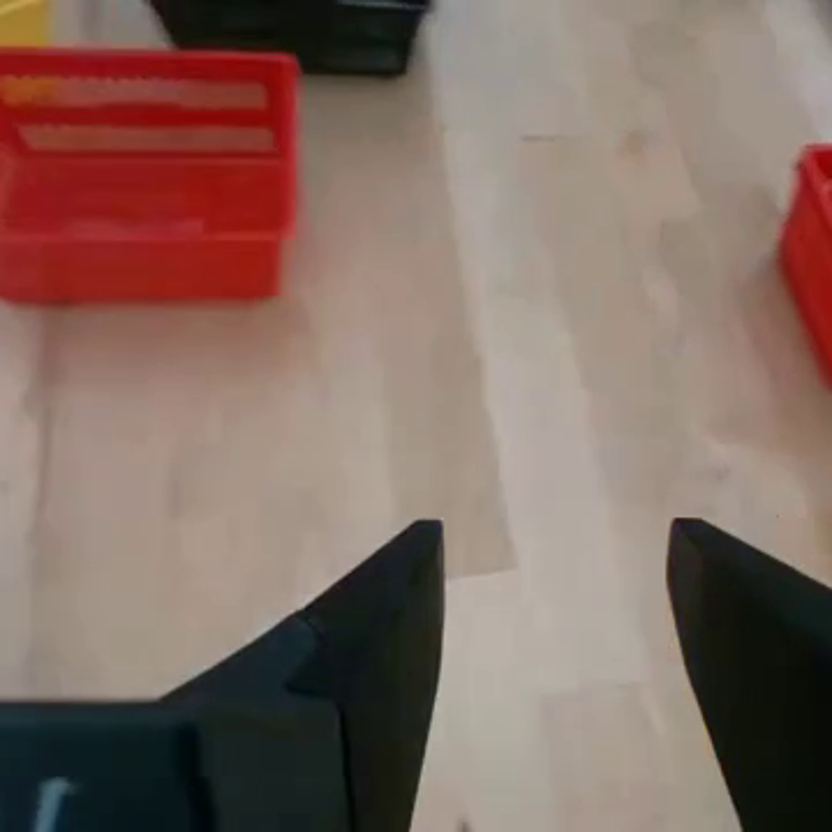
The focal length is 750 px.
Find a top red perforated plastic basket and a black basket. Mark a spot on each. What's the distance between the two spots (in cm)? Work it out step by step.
Top red perforated plastic basket: pixel (102, 188), depth ≈ 37.2 cm
Black basket: pixel (350, 35), depth ≈ 40.1 cm
Difference across the image ≈ 14.9 cm
Depth difference = 40.1 - 37.2 = 2.9 cm
Distance = √(difference across the image² + depth difference²) = √(14.9² + 2.9²) = 15.2 cm
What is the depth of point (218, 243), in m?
0.307
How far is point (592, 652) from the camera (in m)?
0.300
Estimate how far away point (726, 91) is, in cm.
46.7
